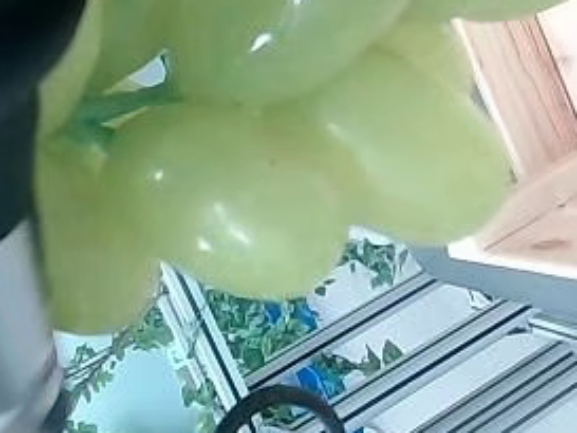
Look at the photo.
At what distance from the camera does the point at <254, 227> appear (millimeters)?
101 mm
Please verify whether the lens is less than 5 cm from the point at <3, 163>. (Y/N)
N
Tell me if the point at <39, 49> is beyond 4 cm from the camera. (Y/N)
Y
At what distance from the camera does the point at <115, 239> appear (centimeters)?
11.0 cm
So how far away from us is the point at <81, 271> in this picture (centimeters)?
10.8 cm
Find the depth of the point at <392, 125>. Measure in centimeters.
10.3 cm
